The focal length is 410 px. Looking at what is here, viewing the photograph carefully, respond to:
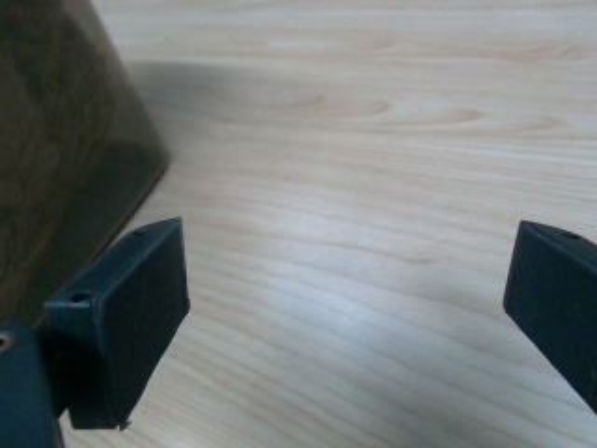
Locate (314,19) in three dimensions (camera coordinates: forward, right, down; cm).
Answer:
(31.6, 1.3, -16.0)

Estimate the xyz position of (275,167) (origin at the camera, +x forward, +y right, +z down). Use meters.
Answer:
(0.224, -0.013, -0.031)

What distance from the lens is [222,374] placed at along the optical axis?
160 millimetres

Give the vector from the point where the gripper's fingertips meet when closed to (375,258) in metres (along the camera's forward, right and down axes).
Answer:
(0.062, 0.023, 0.008)

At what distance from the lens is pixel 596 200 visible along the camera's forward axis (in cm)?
16.5

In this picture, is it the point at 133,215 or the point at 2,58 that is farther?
the point at 133,215

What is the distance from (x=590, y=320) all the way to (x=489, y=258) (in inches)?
3.70

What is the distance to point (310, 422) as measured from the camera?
0.465ft

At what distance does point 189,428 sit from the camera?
150 mm

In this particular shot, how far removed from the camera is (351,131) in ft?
0.74

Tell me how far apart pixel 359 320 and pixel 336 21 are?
0.24m

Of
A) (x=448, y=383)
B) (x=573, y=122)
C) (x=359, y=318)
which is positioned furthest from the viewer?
(x=573, y=122)

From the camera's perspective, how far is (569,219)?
0.16 m

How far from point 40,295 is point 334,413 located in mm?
146

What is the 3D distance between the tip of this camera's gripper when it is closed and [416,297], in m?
0.06

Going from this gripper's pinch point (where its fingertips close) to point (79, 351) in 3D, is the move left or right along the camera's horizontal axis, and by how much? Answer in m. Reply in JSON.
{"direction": "left", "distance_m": 0.046}

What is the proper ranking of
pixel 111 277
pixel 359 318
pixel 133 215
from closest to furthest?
pixel 111 277 → pixel 359 318 → pixel 133 215

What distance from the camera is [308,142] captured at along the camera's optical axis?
9.03 inches

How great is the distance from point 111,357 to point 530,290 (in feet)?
0.28

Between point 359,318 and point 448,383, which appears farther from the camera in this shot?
point 359,318

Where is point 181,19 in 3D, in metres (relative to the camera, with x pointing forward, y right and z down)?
(0.375, -0.108, -0.189)

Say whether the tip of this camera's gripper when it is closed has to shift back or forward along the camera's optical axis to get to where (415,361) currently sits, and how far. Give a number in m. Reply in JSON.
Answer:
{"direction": "forward", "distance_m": 0.033}

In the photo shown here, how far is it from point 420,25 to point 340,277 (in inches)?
7.91

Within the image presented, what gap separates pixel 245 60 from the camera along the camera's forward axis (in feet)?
0.99

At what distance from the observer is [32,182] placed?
0.587 ft

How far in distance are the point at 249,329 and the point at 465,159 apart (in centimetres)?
12.9

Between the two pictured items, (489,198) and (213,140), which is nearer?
(489,198)
